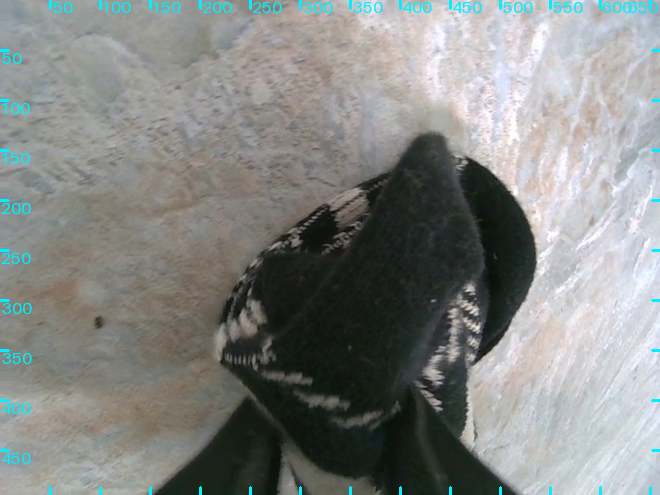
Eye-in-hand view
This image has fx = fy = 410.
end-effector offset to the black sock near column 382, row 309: right by 0.01 m / up by 0.03 m / back by 0.01 m
